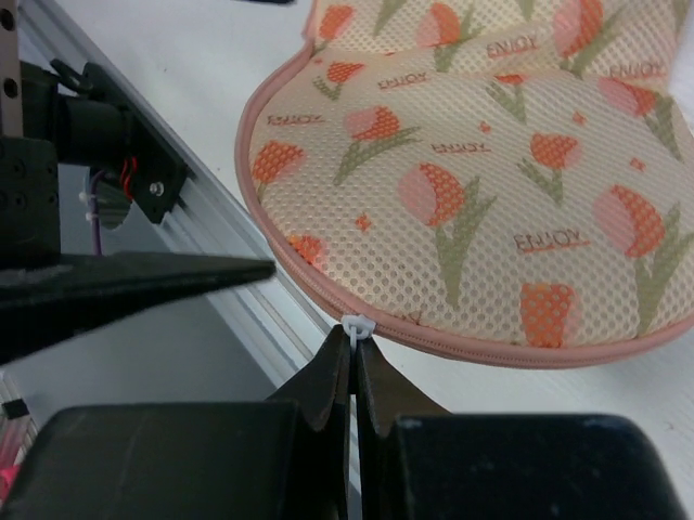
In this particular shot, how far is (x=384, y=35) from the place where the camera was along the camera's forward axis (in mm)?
214

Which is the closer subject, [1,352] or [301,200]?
[1,352]

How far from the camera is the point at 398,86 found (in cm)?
18.7

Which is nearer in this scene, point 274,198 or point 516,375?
point 274,198

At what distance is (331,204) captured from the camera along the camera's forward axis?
0.467 feet

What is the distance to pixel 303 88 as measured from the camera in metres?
0.188

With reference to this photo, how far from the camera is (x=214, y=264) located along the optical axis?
0.138m

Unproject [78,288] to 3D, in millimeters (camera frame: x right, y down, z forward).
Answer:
(-71, 6, 109)

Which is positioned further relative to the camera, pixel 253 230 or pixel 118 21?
pixel 118 21

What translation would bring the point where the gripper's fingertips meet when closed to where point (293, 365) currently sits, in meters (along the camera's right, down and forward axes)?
(-0.048, 0.060, 0.187)

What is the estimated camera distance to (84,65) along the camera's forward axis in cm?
46.8

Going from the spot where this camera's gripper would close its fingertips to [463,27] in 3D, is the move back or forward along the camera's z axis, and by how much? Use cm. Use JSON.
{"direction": "forward", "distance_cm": 5.3}

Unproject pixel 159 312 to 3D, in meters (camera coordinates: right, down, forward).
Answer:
(-0.200, 0.047, 0.433)

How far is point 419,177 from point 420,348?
2.37 inches

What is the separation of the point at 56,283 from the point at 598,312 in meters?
0.151

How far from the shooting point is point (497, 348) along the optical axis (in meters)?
0.120

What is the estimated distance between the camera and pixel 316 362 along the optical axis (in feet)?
0.332

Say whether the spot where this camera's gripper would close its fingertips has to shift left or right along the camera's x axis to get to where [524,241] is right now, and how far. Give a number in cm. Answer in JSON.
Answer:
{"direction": "right", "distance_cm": 5.5}

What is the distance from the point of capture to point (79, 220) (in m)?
0.502

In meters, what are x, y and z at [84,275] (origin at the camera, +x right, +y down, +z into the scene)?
(-0.074, 0.002, 0.116)

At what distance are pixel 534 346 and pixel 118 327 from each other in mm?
479

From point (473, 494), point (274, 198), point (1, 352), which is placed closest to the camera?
point (473, 494)

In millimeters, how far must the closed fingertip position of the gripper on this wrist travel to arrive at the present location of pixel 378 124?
77

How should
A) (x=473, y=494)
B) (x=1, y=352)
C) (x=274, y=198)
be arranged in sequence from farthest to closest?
(x=274, y=198) → (x=1, y=352) → (x=473, y=494)

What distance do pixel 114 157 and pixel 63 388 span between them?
340mm

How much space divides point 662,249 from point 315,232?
0.373 ft

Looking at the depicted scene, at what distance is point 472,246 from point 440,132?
5.6 cm
